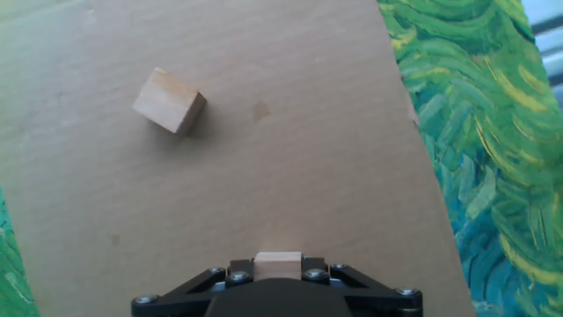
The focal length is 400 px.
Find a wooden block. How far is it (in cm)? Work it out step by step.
Pixel: (169, 102)
Endpoints: (143, 86), (195, 118)
Span in pixels = √((195 - 143)² + (118 - 86)²) = 61 px
Physical span ≈ 3.7 cm
Distance from the camera = focal length · physical span / span in pixels = 400 · 3.7 / 61 = 24.3 cm
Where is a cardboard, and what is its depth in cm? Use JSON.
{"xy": [297, 173], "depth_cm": 27.8}
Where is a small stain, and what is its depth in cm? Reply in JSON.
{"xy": [260, 111], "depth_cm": 27.8}
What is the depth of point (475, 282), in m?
0.289
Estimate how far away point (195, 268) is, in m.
0.274
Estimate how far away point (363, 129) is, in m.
0.282
